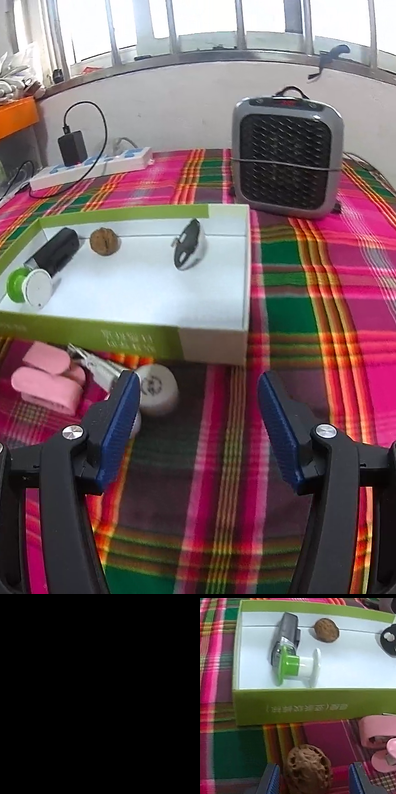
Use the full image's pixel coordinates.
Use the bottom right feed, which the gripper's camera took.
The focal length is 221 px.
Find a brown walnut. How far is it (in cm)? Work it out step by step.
Location: (309, 769)
Edges: (283, 761), (330, 781)
Size in pixels = sqrt((330 - 283)**2 + (781 - 761)**2) = 51 px
Physical size ~ 2.9 cm
Distance = focal length * physical size / size in pixels = 221 * 2.9 / 51 = 12.6 cm
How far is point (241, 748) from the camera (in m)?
0.143
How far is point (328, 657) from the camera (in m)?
0.225
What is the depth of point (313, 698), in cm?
14.4
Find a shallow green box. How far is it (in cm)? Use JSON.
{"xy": [350, 704], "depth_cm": 15.9}
